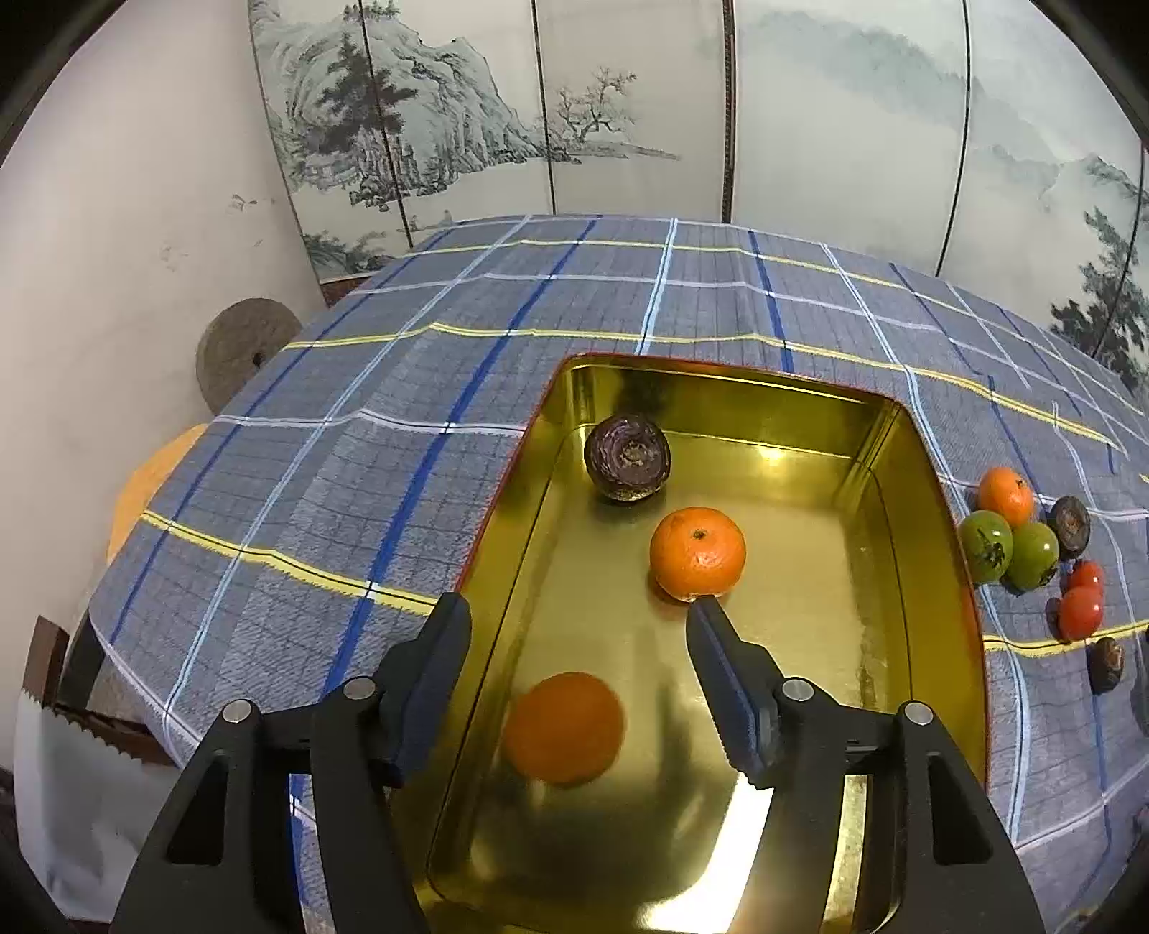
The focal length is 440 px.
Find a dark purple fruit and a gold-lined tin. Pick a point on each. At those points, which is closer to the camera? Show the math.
Dark purple fruit: pixel (627, 456), depth: about 19.4 cm
Gold-lined tin: pixel (927, 518), depth: about 14.2 cm
Compare the depths: 14.2 < 19.4
Answer: gold-lined tin
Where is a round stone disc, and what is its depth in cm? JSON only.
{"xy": [241, 352], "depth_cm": 110.9}
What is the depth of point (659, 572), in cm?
16.3
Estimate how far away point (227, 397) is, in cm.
109.2
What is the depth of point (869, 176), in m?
0.55
